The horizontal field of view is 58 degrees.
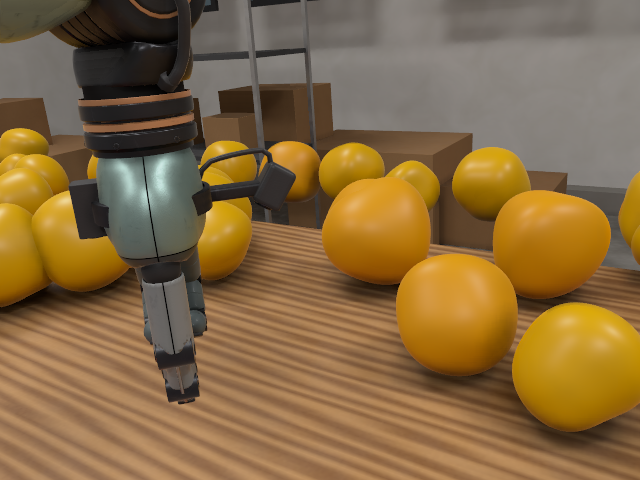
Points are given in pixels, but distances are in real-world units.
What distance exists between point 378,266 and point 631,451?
44.4cm

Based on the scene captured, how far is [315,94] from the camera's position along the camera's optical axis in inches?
147.66

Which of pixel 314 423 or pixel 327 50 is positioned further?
pixel 327 50

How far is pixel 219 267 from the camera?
1035 mm

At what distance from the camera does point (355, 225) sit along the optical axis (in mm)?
922

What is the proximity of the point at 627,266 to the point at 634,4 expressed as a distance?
5.800ft

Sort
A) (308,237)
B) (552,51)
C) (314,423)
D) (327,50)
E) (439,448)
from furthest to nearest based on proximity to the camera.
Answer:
1. (327,50)
2. (552,51)
3. (308,237)
4. (314,423)
5. (439,448)

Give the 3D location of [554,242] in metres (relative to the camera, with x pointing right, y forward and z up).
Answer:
(0.341, 0.846, -0.004)

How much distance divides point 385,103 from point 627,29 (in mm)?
1750

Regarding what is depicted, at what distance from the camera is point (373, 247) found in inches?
36.16

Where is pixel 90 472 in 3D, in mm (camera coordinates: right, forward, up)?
(-244, 619, -247)

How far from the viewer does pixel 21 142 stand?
6.880 ft

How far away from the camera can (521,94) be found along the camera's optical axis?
4.117 m

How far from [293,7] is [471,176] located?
405.7cm

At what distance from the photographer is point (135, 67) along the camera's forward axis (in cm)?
28.0

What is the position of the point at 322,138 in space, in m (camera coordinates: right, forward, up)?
(0.017, 3.888, 0.678)

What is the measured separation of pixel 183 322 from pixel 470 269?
18.40 inches

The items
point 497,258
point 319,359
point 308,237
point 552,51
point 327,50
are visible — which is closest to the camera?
point 319,359

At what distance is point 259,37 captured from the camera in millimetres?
5100

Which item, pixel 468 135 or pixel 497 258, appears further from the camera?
pixel 468 135

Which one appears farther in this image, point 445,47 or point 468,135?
point 445,47

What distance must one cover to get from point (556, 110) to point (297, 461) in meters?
3.963

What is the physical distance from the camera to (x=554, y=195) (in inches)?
34.53
